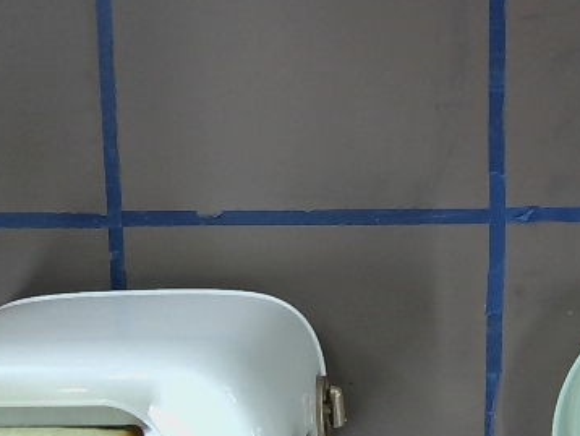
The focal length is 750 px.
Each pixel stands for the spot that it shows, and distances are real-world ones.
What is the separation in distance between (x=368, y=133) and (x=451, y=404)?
18.2 cm

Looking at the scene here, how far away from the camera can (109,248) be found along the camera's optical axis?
0.501 meters

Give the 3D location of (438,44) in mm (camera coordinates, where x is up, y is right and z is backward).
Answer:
(105, 90, -454)

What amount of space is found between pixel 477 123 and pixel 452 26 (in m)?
0.060

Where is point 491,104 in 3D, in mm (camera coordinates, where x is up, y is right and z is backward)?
(69, 123, -453)

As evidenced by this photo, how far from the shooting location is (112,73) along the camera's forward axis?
1.601 ft

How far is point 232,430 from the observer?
33.1cm

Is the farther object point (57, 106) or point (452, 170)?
point (57, 106)

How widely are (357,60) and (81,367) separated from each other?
243 millimetres

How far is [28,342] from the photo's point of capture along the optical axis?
1.235 feet

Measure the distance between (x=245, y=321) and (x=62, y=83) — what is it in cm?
20.3

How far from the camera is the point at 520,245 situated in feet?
1.503

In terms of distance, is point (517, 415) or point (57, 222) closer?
point (517, 415)

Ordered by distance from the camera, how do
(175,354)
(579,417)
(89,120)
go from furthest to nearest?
(89,120) > (579,417) > (175,354)

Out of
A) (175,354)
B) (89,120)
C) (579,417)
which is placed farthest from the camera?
(89,120)

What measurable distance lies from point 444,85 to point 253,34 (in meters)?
0.122

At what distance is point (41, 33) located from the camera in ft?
1.614

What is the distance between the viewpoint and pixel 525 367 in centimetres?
46.5

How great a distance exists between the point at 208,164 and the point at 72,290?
0.126m

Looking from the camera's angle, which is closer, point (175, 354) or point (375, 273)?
point (175, 354)

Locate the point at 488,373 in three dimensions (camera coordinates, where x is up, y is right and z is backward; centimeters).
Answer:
(-10.0, 12.7, -47.0)

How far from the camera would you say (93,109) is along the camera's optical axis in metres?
0.492

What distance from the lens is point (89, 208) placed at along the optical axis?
0.500 m
